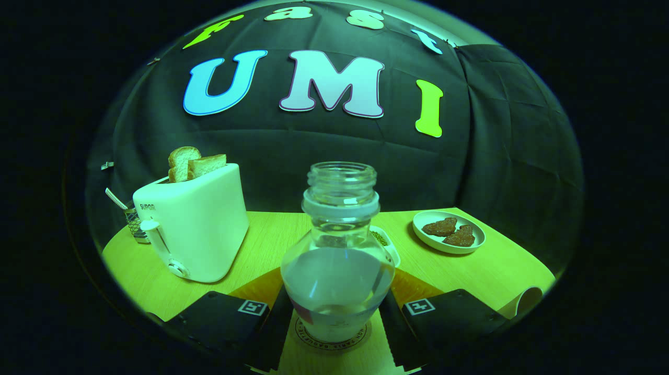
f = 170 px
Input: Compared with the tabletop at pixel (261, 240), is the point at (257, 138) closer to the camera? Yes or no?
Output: No
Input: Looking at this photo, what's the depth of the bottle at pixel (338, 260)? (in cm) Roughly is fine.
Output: 8
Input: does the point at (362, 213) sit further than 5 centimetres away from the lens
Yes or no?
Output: Yes
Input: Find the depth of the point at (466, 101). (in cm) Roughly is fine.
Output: 63
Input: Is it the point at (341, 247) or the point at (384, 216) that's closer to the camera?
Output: point at (341, 247)
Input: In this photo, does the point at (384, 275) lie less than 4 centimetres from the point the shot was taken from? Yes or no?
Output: No
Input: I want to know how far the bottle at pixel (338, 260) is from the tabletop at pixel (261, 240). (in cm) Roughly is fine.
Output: 29
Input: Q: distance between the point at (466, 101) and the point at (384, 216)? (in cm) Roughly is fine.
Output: 92
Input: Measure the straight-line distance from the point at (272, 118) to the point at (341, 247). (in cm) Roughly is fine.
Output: 51
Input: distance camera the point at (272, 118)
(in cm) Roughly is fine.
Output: 44
